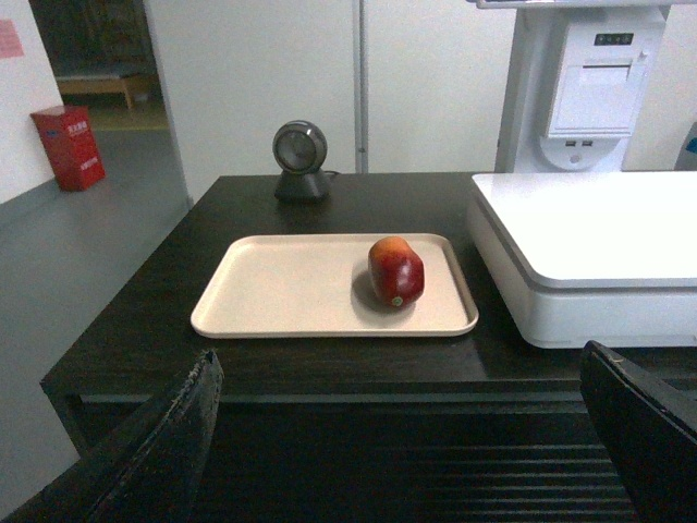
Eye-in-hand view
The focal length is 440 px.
Pixel (284, 396) is how far from the camera? about 40.6 centimetres
Pixel (612, 56) is how far from the camera? about 56.7 centimetres
Pixel (466, 417) is how far from the camera? about 40.2 centimetres
Pixel (107, 462) is how far from the camera? about 6.8 centimetres
Pixel (474, 393) is how far from the camera? about 39.1 centimetres
